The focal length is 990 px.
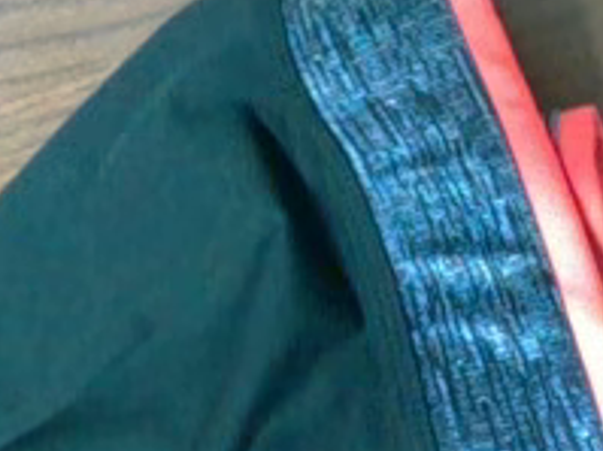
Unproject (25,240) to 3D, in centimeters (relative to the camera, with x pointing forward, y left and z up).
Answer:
(29.8, 7.7, -0.5)

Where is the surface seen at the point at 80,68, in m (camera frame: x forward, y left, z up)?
(0.329, 0.067, 0.048)

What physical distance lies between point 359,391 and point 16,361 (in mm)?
105

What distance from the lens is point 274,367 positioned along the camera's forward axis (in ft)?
0.856

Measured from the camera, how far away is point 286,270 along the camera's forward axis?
258 millimetres

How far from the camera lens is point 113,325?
28.3cm

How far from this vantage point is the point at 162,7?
320 millimetres

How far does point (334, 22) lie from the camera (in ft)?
0.784

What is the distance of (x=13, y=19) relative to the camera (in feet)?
1.134

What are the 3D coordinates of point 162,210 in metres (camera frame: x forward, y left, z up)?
(0.275, 0.036, 0.003)

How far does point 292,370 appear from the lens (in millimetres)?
261

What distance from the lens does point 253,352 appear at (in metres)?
0.264

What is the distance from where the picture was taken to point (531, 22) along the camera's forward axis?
0.870ft
